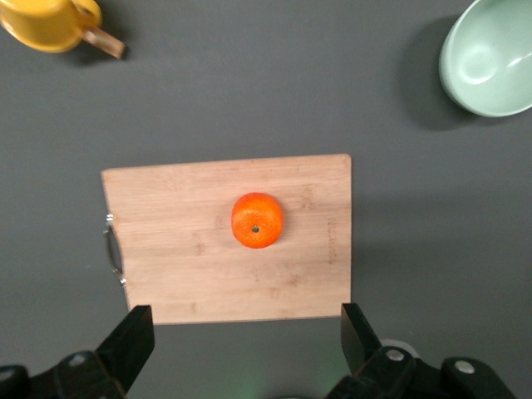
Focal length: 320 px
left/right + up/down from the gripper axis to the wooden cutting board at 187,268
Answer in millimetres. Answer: It's 107 millimetres left and 57 millimetres down in the gripper's frame.
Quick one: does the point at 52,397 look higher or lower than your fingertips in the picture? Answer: In the picture, the point at 52,397 appears lower than the fingertips.
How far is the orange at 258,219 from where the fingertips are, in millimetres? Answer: Distance is 229 millimetres.
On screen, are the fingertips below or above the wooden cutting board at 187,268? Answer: The fingertips appear below the wooden cutting board at 187,268 in the picture.
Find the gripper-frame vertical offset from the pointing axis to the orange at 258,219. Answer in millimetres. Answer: The up/down offset of the orange at 258,219 from the tool axis, in the tool frame, is 22 millimetres up.
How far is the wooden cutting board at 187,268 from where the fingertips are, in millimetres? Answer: Distance is 319 millimetres.
